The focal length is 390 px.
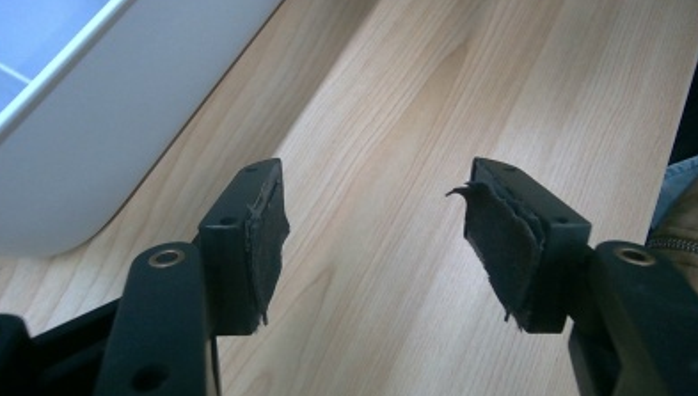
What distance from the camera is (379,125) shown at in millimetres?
194

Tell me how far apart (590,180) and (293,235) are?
14.9cm

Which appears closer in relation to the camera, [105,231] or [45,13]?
[105,231]

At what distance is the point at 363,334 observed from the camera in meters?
0.16

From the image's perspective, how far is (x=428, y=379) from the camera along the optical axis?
0.525 feet

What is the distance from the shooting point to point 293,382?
15.7 cm

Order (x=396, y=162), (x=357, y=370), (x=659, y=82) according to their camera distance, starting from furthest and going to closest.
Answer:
(x=659, y=82), (x=396, y=162), (x=357, y=370)

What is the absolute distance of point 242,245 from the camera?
0.07m

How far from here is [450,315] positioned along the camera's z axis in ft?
0.55

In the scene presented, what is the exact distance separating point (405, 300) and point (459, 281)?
0.03 meters

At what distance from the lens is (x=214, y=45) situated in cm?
16.9

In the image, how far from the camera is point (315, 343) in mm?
161

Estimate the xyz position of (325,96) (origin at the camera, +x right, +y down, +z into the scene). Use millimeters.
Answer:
(-12, -52, 197)

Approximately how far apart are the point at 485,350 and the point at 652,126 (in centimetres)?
15.2

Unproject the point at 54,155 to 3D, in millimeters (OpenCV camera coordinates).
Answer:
(-92, -13, 119)

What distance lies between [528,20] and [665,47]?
81 millimetres

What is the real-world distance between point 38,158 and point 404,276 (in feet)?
0.46

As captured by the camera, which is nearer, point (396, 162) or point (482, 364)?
point (482, 364)

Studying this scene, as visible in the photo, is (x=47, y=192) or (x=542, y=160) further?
(x=542, y=160)

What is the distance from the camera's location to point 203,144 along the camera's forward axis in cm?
18.5

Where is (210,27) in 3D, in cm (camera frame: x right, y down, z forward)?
(-5.8, -7.2, 16.0)

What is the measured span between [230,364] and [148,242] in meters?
0.06

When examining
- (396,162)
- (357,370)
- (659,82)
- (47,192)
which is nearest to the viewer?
(47,192)
